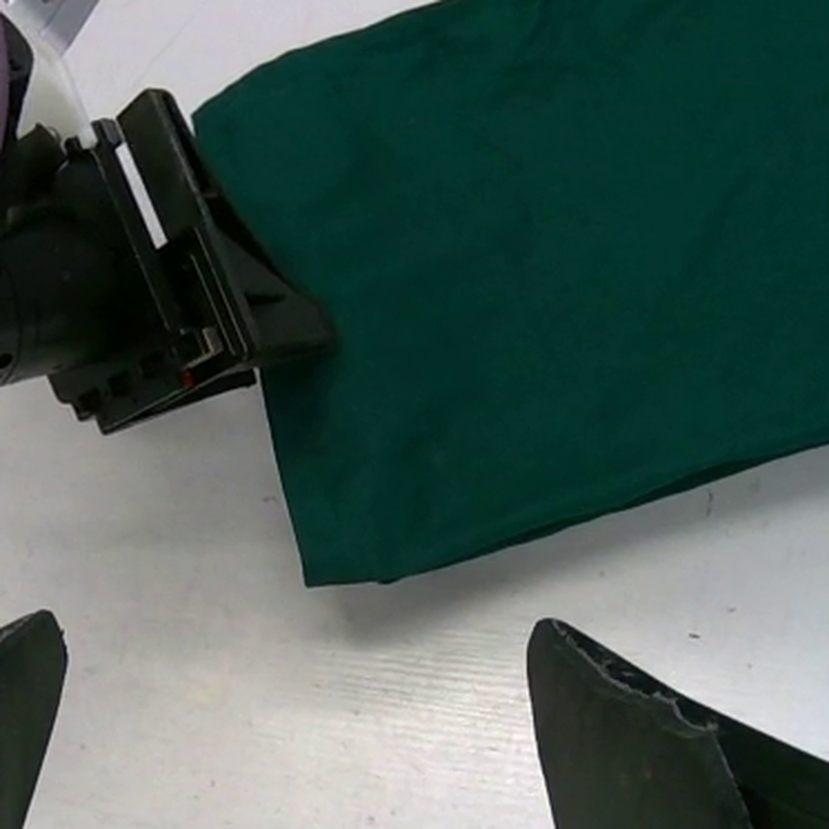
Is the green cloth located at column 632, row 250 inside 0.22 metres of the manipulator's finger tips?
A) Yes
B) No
B
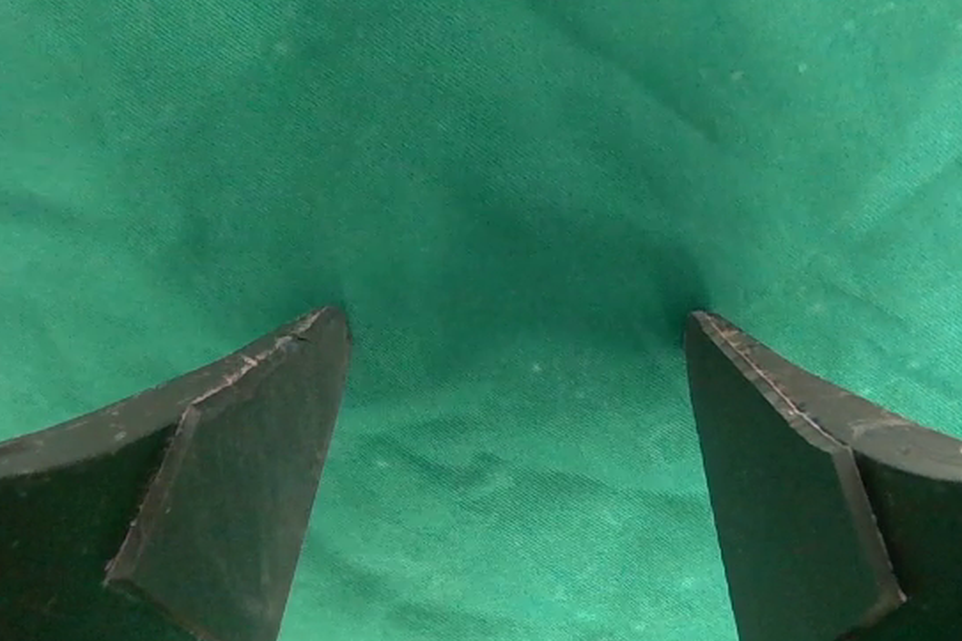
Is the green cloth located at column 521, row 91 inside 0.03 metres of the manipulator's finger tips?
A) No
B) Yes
A
